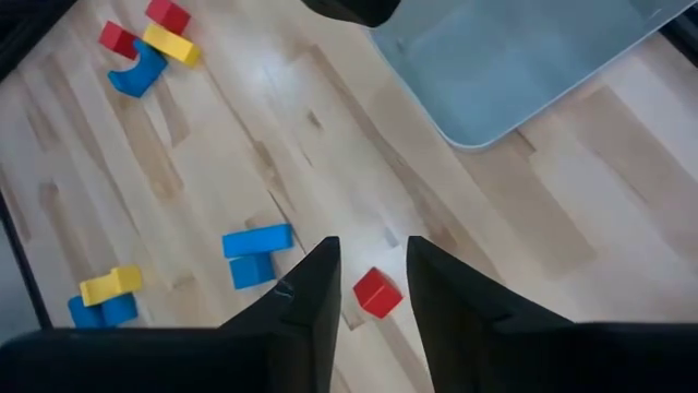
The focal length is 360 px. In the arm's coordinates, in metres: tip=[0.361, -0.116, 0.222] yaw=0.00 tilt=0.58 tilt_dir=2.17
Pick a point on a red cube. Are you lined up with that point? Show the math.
Red cube: pixel (377, 293)
Where the gripper would land: (446, 242)
Gap right in the image ≈ -0.060 m
Gap up in the image ≈ -0.046 m
Image right, in the arm's axes = (cos(yaw), sin(yaw)) = (cos(0.00), sin(0.00)) = (1.000, 0.000)
Image up, in the arm's axes = (-sin(yaw), cos(yaw)) = (0.000, 1.000)
Move = gap right × image right + gap up × image up = -0.060 × (1.000, 0.000) + (-0.046) × (0.000, 1.000) = (-0.060, -0.046) m
New position = tip + move = (0.361, -0.116) + (-0.060, -0.046) = (0.301, -0.162) m
Distance to move = √((-0.060)² + (-0.046)²) = 0.076 m
Lined up (within 0.02 m)? 0.076 ≥ 0.02, so no
